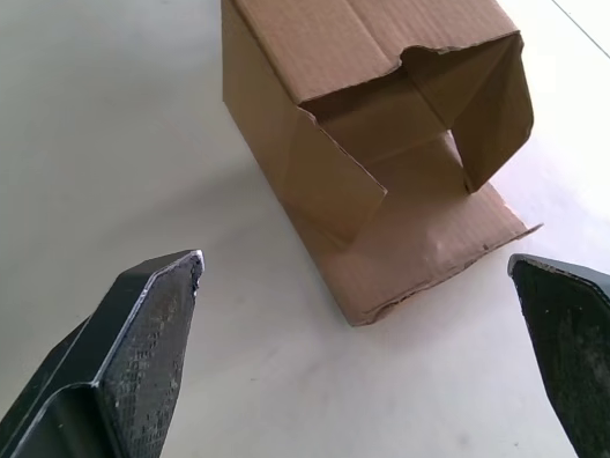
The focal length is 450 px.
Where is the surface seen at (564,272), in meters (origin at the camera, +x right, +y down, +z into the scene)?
(0.047, 0.008, 0.081)

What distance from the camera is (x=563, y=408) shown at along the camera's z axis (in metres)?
0.080

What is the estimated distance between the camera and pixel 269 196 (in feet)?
0.641

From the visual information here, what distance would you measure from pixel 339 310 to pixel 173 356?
0.103 metres

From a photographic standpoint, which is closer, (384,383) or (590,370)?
(590,370)

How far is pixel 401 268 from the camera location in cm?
18.6

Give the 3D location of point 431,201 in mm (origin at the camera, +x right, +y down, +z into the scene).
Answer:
(57, -12, 204)

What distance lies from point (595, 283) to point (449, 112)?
0.473 ft

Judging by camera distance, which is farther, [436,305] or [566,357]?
[436,305]

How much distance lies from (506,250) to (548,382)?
0.403ft

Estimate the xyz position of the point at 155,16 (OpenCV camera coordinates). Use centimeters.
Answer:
(-7.6, -10.7, 22.6)

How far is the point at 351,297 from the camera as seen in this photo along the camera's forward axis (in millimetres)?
178

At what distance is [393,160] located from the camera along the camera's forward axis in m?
0.209

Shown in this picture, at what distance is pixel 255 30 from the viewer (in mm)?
163

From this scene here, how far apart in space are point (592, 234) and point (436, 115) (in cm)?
9.5

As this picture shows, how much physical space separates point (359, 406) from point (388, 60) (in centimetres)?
12.5

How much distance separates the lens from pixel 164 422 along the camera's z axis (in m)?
0.076

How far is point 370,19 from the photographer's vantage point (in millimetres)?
167

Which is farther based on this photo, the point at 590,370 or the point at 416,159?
the point at 416,159

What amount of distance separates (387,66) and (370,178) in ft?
0.134

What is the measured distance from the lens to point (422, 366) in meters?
0.172
